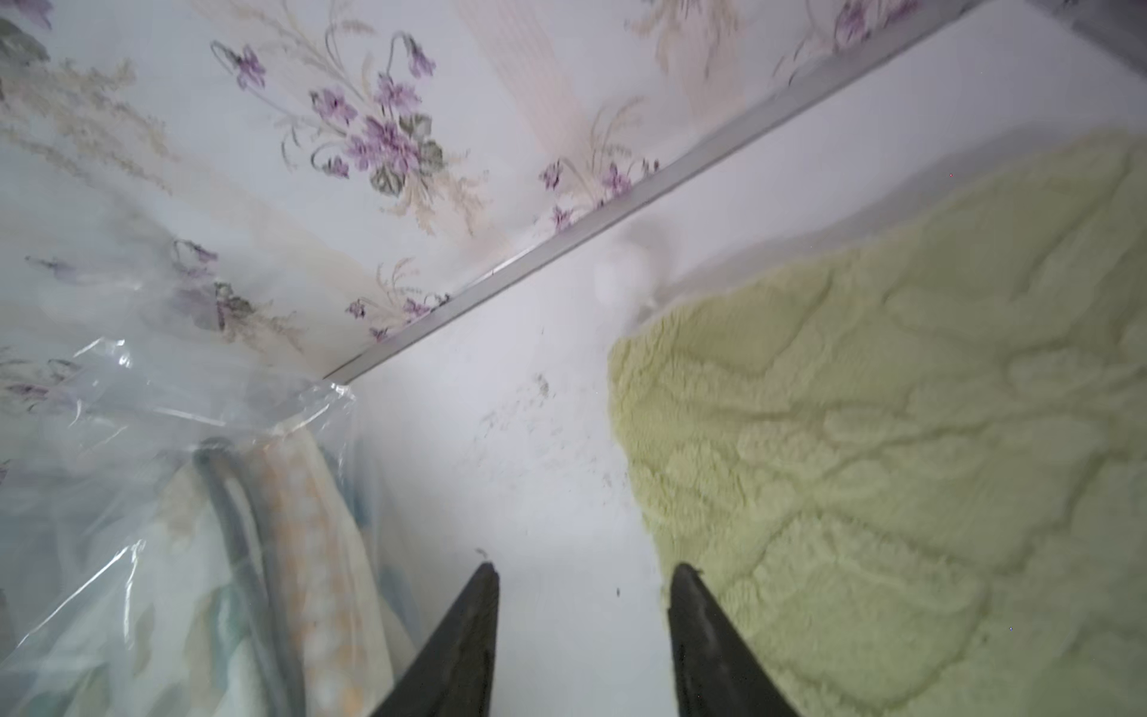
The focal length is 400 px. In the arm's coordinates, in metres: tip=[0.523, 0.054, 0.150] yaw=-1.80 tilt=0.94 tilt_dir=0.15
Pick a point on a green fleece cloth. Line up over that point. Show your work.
Green fleece cloth: pixel (901, 434)
Where the gripper would land: (684, 562)
Offset right in the picture: about 0.093 m
Offset up in the picture: about 0.047 m
Picture right, in the arm's axes = (cos(yaw), sin(yaw)) = (cos(-1.80), sin(-1.80)) = (-0.227, -0.974)
Picture up, in the arm's axes = (-sin(yaw), cos(yaw)) = (0.974, -0.227)
Move = offset right * picture right + offset up * picture up = 0.093 * (-0.227, -0.974) + 0.047 * (0.974, -0.227) = (0.025, -0.101) m
Target = tip + move = (0.523, 0.054) + (0.025, -0.101) = (0.548, -0.047) m
Length of the move = sqrt(0.025^2 + (-0.101)^2) = 0.104 m
Already lined up (within 0.02 m)? 0.104 >= 0.02, so no
